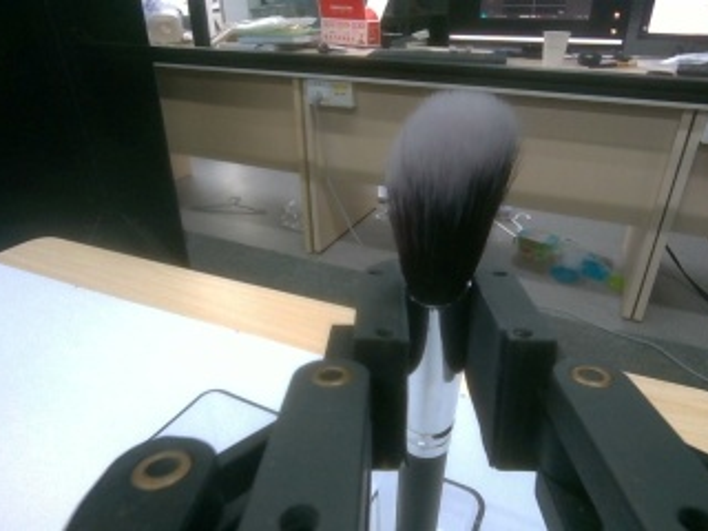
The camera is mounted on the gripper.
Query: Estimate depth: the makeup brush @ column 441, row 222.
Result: around 2.4 inches
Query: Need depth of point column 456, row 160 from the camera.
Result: around 2.3 inches
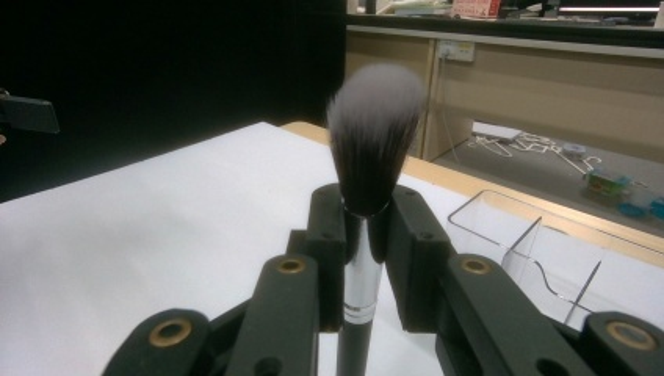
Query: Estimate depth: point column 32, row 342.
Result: around 10.7 inches
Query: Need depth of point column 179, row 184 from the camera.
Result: around 19.1 inches
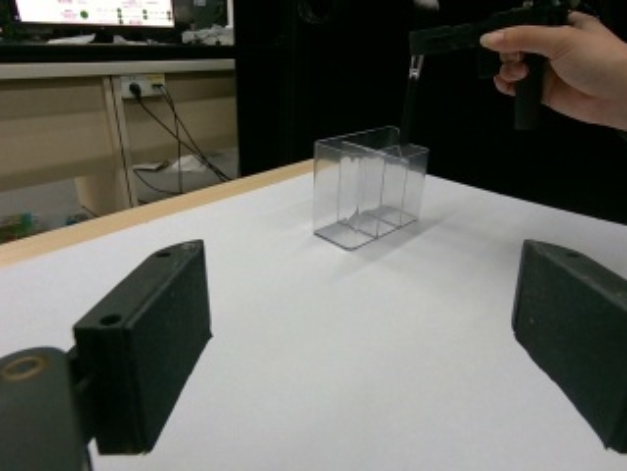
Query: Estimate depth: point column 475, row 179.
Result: around 44.3 inches
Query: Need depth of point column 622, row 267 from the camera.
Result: around 16.5 inches
